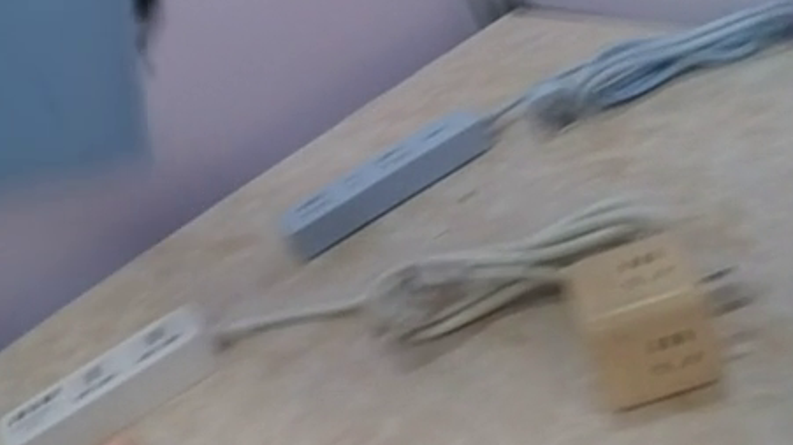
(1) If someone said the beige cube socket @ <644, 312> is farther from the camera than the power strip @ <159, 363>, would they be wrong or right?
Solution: Wrong.
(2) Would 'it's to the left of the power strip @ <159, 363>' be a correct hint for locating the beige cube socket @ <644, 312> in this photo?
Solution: No.
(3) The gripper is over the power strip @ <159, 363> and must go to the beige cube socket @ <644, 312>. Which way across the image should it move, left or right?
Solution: Right.
